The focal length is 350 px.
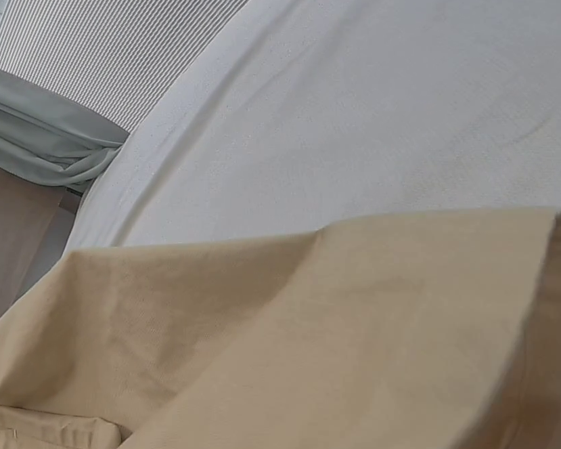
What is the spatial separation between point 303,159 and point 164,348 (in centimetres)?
19.6

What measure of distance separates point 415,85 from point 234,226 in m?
0.177

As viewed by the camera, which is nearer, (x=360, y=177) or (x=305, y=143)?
(x=360, y=177)

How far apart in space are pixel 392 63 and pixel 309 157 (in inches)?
3.92

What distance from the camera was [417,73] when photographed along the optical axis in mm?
259

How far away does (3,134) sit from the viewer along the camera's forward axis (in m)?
0.996

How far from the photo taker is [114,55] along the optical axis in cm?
112.2

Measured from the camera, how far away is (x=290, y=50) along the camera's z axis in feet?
1.500

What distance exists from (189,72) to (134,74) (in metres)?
0.354

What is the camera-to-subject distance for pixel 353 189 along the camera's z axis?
0.238m

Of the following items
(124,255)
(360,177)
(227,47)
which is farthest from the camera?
(227,47)

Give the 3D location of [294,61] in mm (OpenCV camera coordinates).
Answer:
(25, -189, 427)

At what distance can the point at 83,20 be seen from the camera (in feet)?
3.446

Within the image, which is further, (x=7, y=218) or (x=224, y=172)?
(x=7, y=218)

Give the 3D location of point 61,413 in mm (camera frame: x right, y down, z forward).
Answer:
(-122, 106, 155)

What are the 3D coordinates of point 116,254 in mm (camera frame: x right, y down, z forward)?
(-76, 12, 156)

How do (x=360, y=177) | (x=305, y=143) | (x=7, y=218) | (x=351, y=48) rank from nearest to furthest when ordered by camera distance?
(x=360, y=177)
(x=305, y=143)
(x=351, y=48)
(x=7, y=218)

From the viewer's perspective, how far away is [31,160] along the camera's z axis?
1.059 metres

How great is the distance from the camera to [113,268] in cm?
15.5

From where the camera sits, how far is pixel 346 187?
24.4 cm

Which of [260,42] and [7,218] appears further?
[7,218]

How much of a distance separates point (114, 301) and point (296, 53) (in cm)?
38.2

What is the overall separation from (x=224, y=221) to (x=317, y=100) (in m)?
0.138
